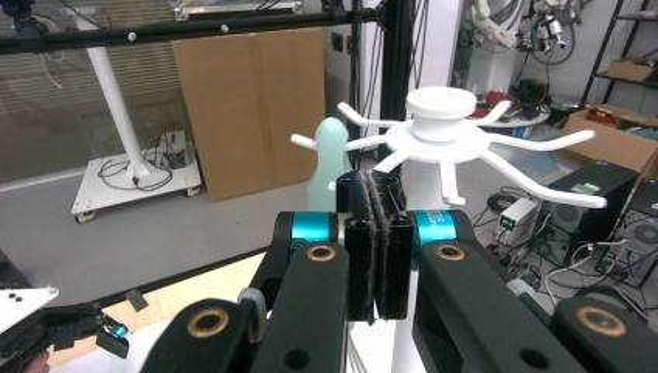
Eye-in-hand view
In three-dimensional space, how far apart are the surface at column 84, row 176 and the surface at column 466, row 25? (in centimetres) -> Roughly 274.5 centimetres in a straight line.
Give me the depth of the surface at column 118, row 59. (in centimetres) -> Approximately 203.2 centimetres.
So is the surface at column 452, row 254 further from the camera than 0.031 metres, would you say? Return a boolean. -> True
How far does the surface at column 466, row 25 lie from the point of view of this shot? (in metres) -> 2.382 metres from the camera.
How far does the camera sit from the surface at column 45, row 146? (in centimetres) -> Maybe 215.8 centimetres.
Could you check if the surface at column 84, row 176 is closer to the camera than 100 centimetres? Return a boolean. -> False
